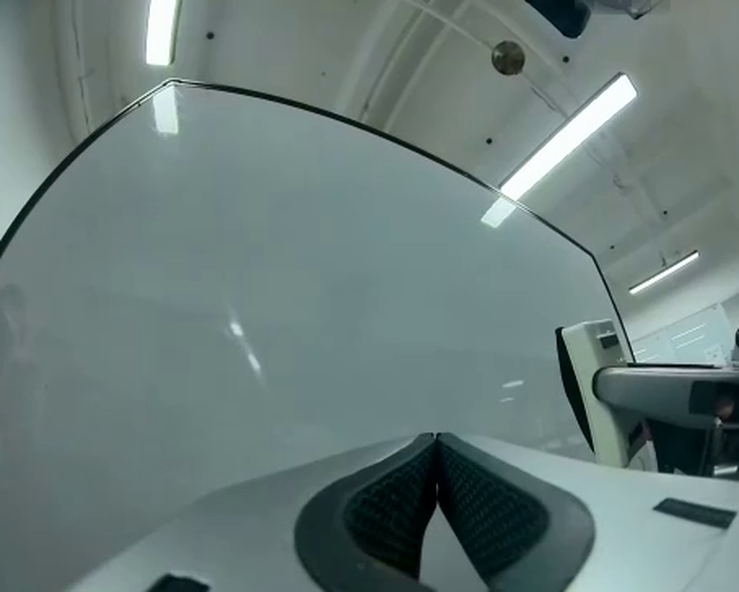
what depth is the eraser located at 588,383 at
Approx. 11.7 cm.

what depth is the whiteboard located at 231,298 at
Approx. 21.7 cm.

what depth is point 407,231 at
Approx. 33.6 cm.

what depth is point 427,280 at
Approx. 30.2 cm.

what depth is point 316,140 at
Approx. 37.4 cm.

what depth is point 350,347 at
Approx. 22.9 cm.

